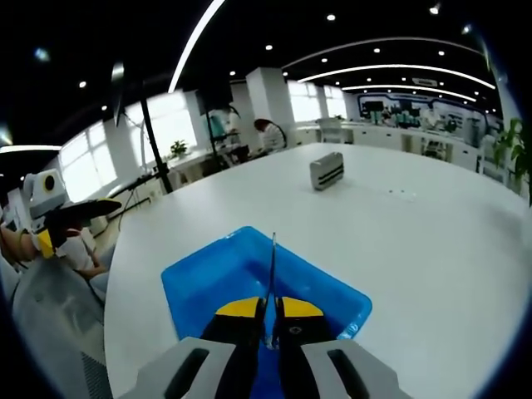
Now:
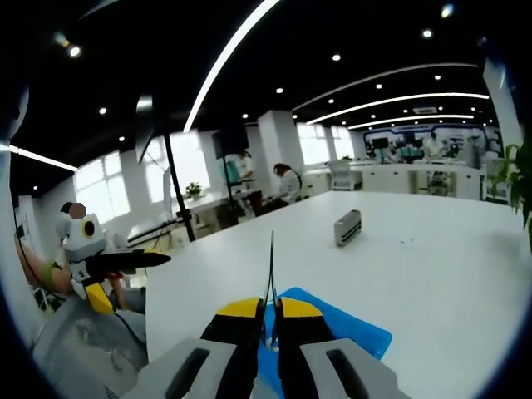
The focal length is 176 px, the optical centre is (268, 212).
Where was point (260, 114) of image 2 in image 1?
[248, 71]
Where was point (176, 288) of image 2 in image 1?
[141, 241]
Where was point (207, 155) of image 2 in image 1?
[193, 114]
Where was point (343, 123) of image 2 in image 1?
[337, 83]
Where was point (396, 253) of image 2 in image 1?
[383, 201]
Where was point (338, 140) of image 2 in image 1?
[331, 99]
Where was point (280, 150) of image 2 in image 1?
[269, 106]
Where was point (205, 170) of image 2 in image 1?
[191, 129]
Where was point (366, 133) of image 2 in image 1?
[361, 95]
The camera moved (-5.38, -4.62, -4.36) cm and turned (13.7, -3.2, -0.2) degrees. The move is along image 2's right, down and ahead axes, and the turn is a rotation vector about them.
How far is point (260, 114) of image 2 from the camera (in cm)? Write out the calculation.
Match in image 1: (248, 71)
Lens distortion: too large to triangulate
Estimated depth ≈ 416.1 cm
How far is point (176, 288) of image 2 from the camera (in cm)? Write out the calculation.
Match in image 1: (141, 241)
Lens distortion: too large to triangulate
Estimated depth ≈ 37.1 cm
